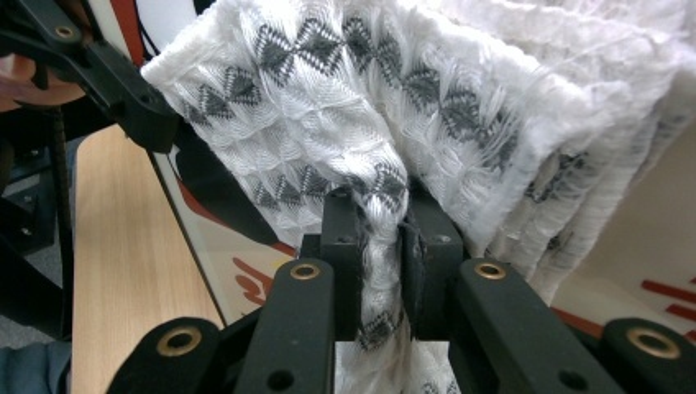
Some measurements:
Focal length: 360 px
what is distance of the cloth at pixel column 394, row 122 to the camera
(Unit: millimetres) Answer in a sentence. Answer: From where the picture was taken, the cloth at pixel column 394, row 122 is about 82 millimetres away.
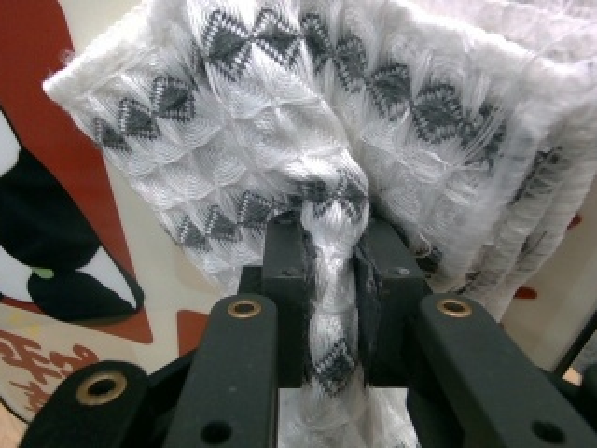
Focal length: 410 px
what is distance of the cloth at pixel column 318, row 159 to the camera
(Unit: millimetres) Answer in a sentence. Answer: From where the picture was taken, the cloth at pixel column 318, row 159 is about 84 millimetres away.
